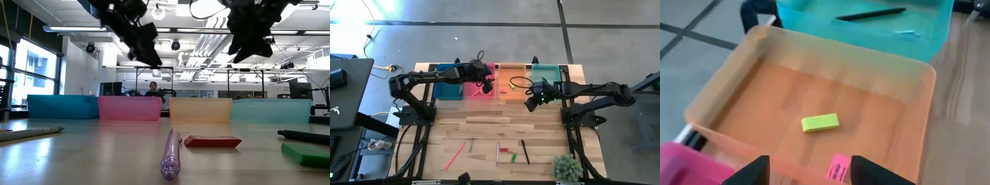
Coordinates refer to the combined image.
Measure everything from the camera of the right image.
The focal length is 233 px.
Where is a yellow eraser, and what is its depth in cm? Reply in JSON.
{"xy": [820, 123], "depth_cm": 31.0}
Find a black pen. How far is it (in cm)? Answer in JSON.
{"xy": [870, 14], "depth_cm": 42.4}
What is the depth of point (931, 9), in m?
0.426
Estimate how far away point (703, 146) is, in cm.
30.8
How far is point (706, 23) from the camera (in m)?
1.883
